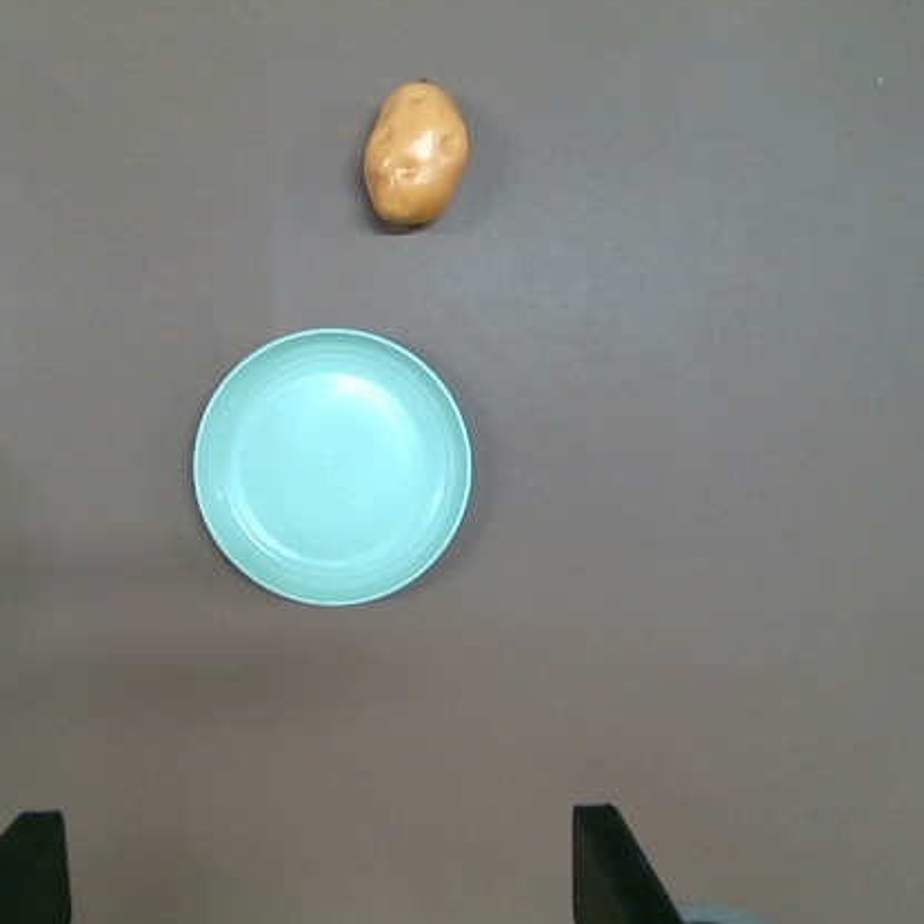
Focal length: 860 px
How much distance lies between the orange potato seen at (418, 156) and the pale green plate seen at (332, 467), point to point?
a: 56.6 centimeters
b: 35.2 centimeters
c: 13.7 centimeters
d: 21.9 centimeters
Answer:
d
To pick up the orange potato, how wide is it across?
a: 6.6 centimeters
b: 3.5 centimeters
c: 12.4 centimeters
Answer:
a
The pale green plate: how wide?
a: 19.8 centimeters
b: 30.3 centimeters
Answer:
a
